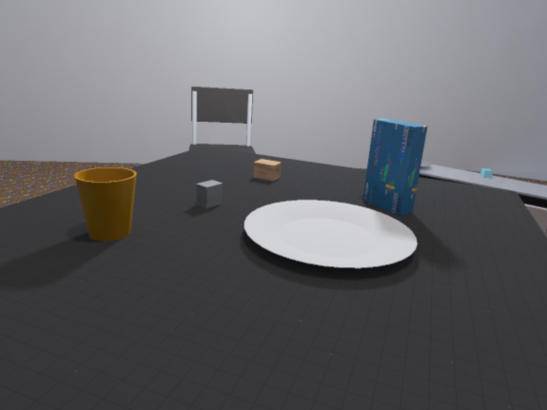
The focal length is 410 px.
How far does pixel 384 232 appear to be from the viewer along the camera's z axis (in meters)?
0.659

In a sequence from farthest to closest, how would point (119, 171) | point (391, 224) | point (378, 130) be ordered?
point (378, 130)
point (391, 224)
point (119, 171)

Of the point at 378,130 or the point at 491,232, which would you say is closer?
the point at 491,232

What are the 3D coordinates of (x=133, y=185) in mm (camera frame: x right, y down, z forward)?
(-201, -27, 590)

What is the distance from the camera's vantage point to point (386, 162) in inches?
30.43

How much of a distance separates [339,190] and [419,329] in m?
0.495

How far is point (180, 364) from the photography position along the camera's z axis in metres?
0.363

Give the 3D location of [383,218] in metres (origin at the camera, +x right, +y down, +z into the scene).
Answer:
(0.190, 0.023, 0.703)

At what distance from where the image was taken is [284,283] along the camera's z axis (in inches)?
19.98

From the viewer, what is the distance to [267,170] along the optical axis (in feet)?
3.078

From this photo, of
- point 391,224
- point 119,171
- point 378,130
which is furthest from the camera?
point 378,130

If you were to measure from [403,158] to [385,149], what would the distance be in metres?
0.044

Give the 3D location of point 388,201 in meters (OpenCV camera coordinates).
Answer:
(0.221, -0.007, 0.783)

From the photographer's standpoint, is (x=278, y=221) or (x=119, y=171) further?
(x=278, y=221)

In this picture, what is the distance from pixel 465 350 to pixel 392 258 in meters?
0.169

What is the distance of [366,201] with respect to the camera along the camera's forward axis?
829 mm

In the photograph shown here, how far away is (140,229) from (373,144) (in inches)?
18.04

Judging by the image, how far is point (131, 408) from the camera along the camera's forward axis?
316mm

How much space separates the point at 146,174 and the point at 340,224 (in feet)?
1.555

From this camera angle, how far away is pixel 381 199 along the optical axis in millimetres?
796

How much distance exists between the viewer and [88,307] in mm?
436

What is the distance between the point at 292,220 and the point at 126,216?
267mm

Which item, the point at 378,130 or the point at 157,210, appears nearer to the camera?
the point at 157,210
